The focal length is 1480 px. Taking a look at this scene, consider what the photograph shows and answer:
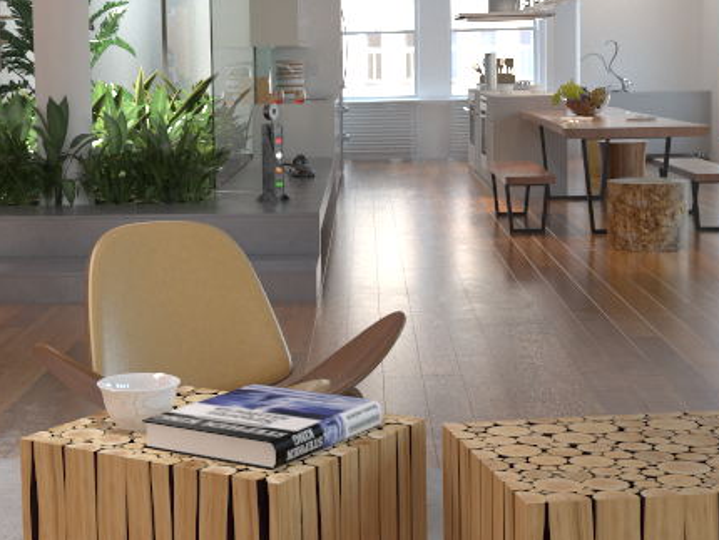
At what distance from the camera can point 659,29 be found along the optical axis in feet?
53.9

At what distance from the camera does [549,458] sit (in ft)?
8.13

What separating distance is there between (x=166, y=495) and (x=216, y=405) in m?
0.24

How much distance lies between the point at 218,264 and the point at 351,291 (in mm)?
3498

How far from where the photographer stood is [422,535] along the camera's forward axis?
2.76 m

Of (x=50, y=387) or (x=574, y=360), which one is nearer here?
(x=50, y=387)

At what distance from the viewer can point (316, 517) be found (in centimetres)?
244

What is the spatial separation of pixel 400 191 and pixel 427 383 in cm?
770

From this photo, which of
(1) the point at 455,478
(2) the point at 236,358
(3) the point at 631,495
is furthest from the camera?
(2) the point at 236,358

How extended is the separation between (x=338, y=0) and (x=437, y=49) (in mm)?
2777

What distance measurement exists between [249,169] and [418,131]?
6.48m

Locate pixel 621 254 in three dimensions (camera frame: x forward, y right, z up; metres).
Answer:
(8.79, 1.50, 0.09)

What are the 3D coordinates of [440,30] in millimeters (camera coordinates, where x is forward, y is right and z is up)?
(16976, 920, 2730)

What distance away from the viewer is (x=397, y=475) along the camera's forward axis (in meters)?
2.67

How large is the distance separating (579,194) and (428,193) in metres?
1.27

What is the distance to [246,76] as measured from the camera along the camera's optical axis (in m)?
11.7

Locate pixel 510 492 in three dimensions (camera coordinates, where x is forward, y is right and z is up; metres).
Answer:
(2.31, 0.23, -0.34)

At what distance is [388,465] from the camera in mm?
2636

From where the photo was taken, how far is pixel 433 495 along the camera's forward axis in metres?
4.04

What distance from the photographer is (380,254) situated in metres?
8.90

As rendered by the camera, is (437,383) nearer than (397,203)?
Yes

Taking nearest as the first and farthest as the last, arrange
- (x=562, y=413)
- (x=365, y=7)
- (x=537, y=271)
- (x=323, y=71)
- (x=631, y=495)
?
(x=631, y=495)
(x=562, y=413)
(x=537, y=271)
(x=323, y=71)
(x=365, y=7)

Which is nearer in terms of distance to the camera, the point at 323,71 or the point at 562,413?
the point at 562,413
